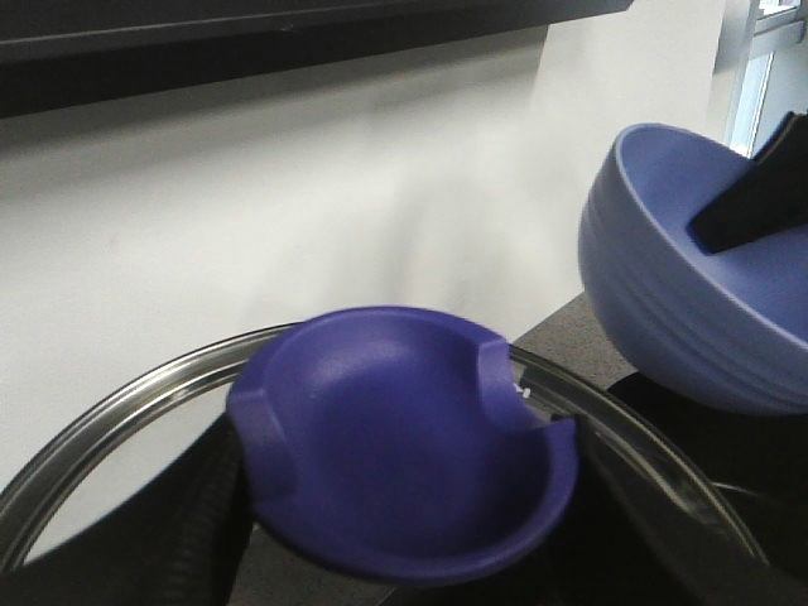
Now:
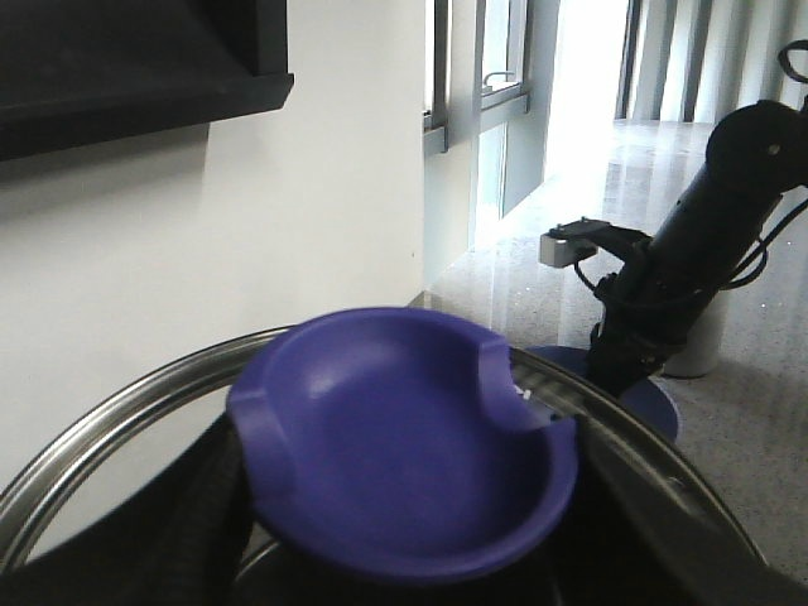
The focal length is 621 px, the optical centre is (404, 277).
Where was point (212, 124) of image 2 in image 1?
[550, 27]
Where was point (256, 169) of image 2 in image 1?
[575, 74]
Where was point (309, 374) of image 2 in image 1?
moved
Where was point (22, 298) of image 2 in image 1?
[410, 166]
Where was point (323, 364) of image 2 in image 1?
moved
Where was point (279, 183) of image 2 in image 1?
[589, 89]
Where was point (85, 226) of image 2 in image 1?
[454, 112]
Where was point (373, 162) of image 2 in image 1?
[668, 76]
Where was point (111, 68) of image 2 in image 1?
out of view
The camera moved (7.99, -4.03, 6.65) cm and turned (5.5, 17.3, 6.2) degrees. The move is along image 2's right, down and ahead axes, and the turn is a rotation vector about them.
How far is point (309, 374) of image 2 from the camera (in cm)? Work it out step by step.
Match in image 1: it moved, so can't triangulate
Depth by eye ≈ 11.3 cm
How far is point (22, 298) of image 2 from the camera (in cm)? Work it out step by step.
Match in image 1: (410, 166)
Lens distortion: small
With the camera's turn undone = (410, 166) rotated by (-5.5, -17.3, -6.2) degrees = (209, 234)
Shift in x = 209 - 22 = 187 px
Pixels from centre = 209 - 404 = -195 px
Depth = (focal length × move right - pixels from centre × move ahead) / shift = (621 × 7.99 - (-195) × 6.65) / 187 = (4961.79 - (-1296.75)) / 187 = 6258.54 / 187 = 33.5 cm
